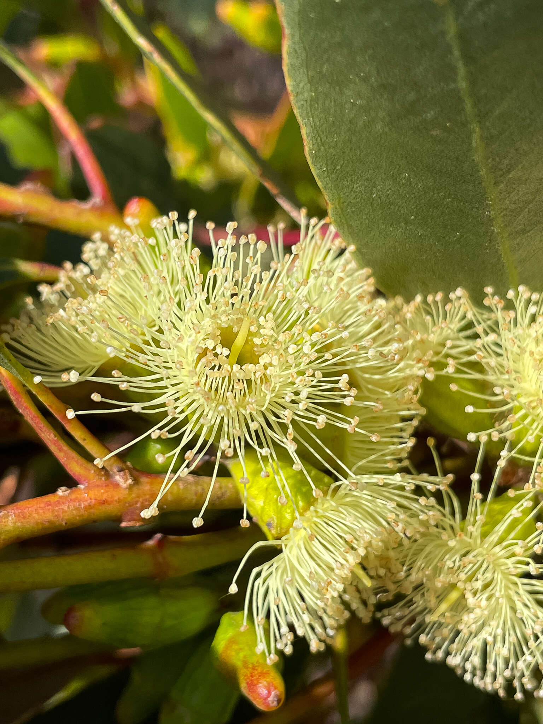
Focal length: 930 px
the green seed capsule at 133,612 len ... 19 mm.
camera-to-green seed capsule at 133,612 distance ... 100 mm.
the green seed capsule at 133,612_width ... 7 mm.
